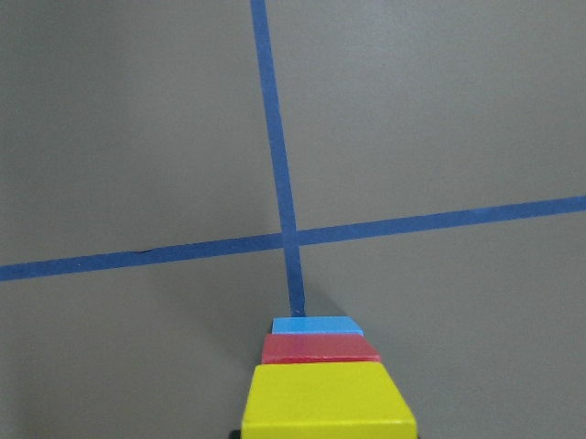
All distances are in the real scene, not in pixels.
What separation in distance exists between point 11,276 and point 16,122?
101mm

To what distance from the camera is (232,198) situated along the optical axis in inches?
10.86

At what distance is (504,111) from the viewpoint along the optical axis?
0.279 m

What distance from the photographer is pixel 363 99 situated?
11.00 inches

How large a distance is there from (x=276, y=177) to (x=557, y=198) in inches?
7.21

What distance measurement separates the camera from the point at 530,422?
0.269 meters

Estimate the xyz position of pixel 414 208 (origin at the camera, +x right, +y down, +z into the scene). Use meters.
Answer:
(0.079, -0.008, 0.276)

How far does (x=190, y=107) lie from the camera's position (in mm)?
278

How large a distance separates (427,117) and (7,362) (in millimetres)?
313

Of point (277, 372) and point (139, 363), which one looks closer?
point (277, 372)

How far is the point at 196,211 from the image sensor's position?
0.275 m

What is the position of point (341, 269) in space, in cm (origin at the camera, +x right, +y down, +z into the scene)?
(3.1, 3.1, 27.4)

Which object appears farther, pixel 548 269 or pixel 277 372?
pixel 548 269

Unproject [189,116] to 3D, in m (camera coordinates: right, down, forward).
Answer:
(-0.067, -0.069, 0.278)

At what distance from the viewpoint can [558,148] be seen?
10.96 inches

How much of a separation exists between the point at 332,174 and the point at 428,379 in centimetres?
14.5

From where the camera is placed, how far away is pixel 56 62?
0.279 metres

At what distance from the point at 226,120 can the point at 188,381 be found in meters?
0.170

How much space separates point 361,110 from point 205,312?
16.6 centimetres

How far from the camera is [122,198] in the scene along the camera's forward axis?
0.903ft
